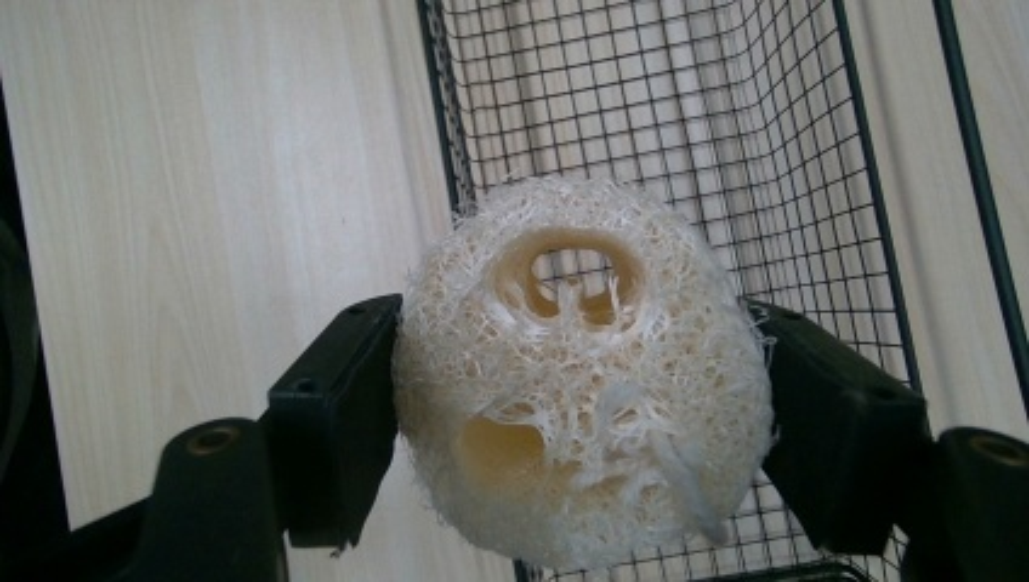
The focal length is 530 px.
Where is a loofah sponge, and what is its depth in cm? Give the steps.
Position in the image: (583, 398)
Endpoints: (399, 411), (754, 329)
Apparent size = sqrt((754 - 399)^2 + (411 - 329)^2) = 364 px
Real size: about 5.8 cm
Depth = focal length * real size / apparent size = 530 * 5.8 / 364 = 8.4 cm
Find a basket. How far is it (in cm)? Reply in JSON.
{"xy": [688, 98], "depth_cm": 26.0}
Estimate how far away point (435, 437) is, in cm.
8.4
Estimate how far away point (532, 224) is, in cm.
8.3
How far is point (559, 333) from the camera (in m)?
0.080
